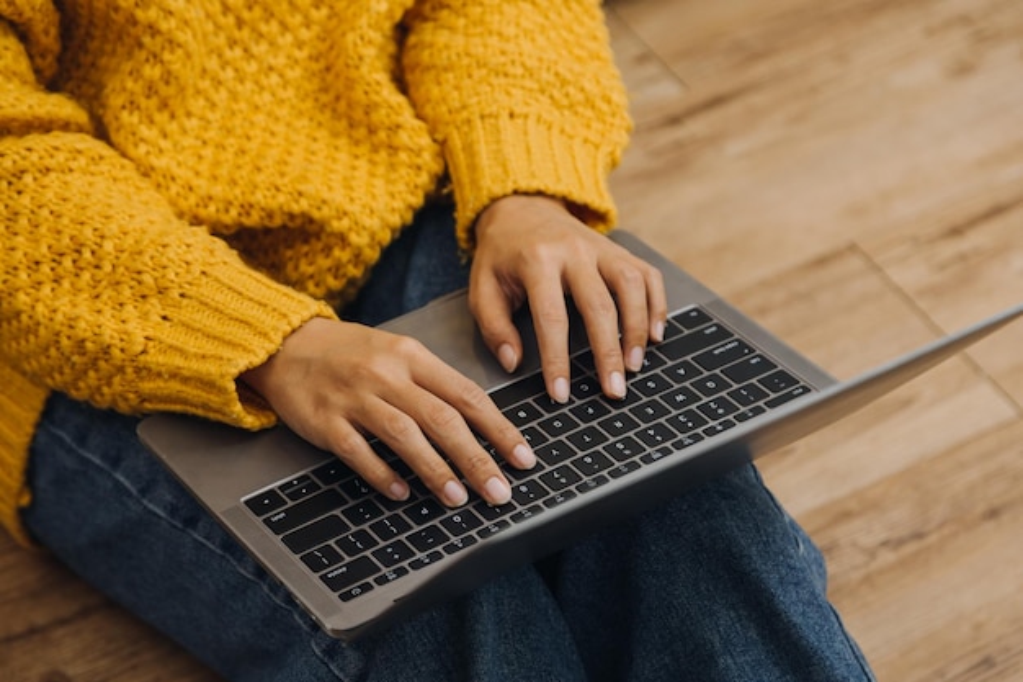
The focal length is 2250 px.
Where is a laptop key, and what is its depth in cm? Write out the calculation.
Pixel: (304, 511)
Endpoints: (267, 527), (342, 496)
Apparent size = √((342 − 267)² + (527 − 496)²) = 81 px
Physical size ≈ 4.0 cm
Distance from the camera = focal length × physical size / apparent size = 2250 × 4.0 / 81 = 111.1 cm
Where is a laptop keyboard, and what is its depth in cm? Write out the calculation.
Pixel: (562, 445)
Endpoints: (288, 548), (773, 362)
Apparent size = √((773 − 288)² + (548 − 362)²) = 519 px
Physical size ≈ 26.1 cm
Distance from the camera = focal length × physical size / apparent size = 2250 × 26.1 / 519 = 113.2 cm
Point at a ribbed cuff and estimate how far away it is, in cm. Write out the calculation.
Pixel: (221, 345)
Endpoints: (144, 411), (286, 287)
Apparent size = √((286 − 144)² + (411 − 287)²) = 189 px
Physical size ≈ 9.8 cm
Distance from the camera = focal length × physical size / apparent size = 2250 × 9.8 / 189 = 116.7 cm
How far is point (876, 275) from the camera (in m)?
1.59
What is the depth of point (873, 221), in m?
1.63
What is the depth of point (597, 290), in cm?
119.0
